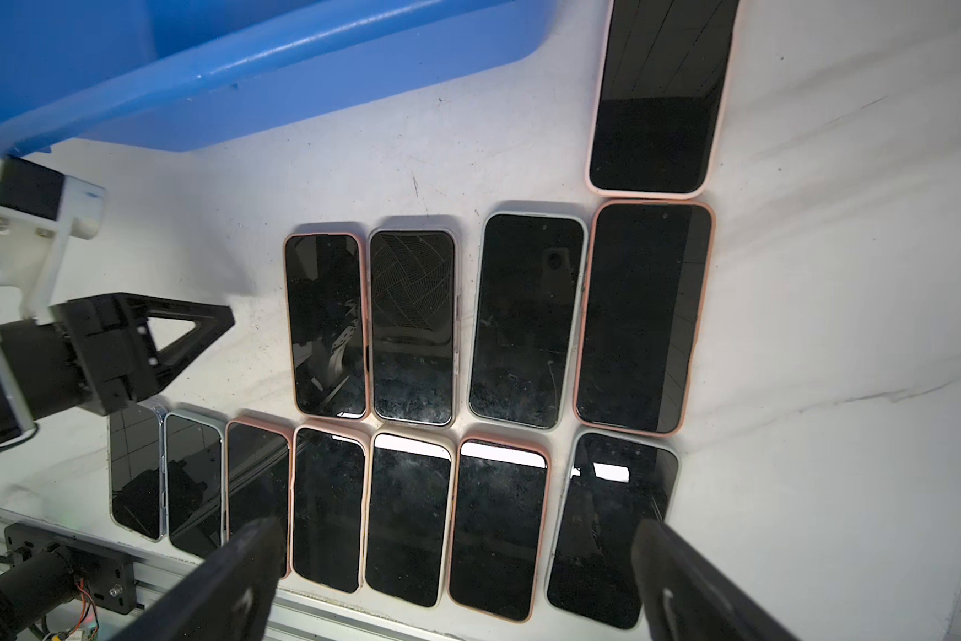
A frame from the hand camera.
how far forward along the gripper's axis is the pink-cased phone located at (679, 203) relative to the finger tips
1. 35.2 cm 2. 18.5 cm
2
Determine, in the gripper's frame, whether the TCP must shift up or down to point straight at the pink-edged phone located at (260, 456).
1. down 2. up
1
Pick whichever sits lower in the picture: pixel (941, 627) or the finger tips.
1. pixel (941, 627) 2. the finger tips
1
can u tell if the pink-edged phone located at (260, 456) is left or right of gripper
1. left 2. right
1
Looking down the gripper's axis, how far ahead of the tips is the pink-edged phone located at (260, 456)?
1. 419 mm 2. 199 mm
2
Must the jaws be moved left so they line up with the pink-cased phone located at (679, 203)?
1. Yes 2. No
2
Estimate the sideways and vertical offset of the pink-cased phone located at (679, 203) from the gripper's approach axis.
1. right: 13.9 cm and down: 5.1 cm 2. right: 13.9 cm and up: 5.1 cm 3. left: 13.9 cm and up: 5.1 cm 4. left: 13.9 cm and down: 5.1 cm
2
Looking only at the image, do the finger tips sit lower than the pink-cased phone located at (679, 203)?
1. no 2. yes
2
